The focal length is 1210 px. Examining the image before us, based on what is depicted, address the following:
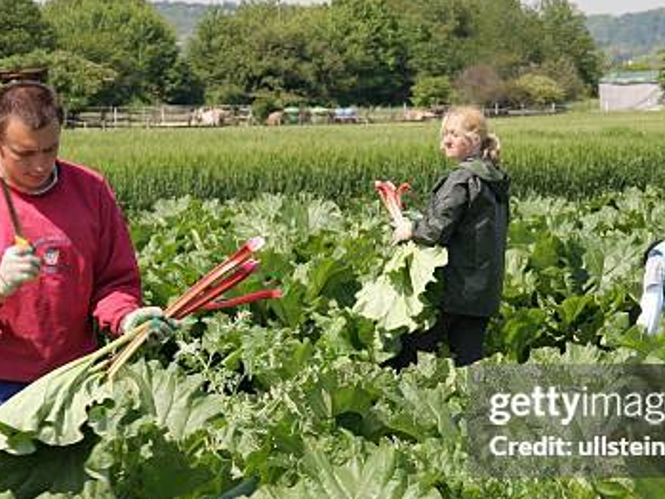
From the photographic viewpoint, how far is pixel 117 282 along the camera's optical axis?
155 inches

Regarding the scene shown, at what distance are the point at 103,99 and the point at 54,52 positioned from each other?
461cm

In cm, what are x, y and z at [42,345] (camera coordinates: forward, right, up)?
(381, -91, -30)

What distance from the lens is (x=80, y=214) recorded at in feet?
12.6

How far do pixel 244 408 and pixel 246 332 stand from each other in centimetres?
242

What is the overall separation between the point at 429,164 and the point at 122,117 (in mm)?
45625

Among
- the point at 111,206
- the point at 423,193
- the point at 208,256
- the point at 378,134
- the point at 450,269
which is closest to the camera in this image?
the point at 111,206

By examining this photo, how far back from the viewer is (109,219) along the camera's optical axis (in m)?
3.95

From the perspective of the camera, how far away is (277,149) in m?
20.2

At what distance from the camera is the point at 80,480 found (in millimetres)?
3490

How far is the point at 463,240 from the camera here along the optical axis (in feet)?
20.8

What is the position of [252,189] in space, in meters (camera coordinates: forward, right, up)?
(18.61, -1.22, 0.92)

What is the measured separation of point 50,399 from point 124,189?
1434 cm

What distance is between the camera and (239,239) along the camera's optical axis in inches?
373

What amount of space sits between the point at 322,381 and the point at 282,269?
393cm

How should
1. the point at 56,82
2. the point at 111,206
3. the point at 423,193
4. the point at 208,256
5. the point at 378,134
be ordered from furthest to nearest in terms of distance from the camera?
1. the point at 56,82
2. the point at 378,134
3. the point at 423,193
4. the point at 208,256
5. the point at 111,206

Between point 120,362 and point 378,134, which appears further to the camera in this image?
point 378,134

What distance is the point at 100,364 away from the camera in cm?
352

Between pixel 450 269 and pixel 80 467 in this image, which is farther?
pixel 450 269

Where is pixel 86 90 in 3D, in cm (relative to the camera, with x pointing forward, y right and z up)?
(6296, -1264, 817)

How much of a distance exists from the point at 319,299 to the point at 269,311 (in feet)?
1.38

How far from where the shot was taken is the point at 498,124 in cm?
4177

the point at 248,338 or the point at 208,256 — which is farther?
the point at 208,256
